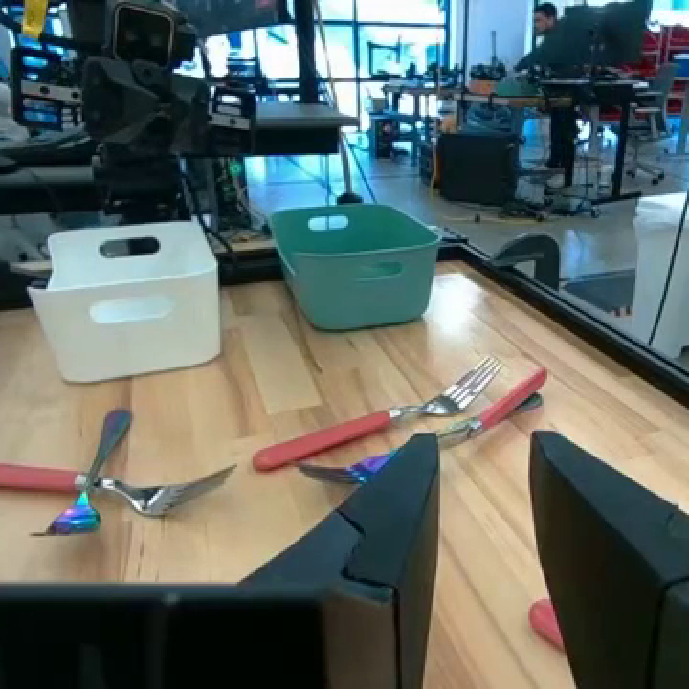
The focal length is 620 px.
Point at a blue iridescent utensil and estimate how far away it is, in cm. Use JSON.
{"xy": [77, 519], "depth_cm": 32.1}
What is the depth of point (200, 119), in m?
0.510
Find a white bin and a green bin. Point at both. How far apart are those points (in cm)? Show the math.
White bin: pixel (127, 307), depth ≈ 47.6 cm
Green bin: pixel (387, 268), depth ≈ 56.7 cm
Gap across the image ≈ 19.8 cm
Depth gap = 56.7 − 47.6 = 9.1 cm
Distance = √(gap across the image² + depth gap²) = √(19.8² + 9.1²) = 21.8 cm
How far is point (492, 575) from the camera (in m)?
0.311
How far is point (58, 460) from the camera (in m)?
0.396
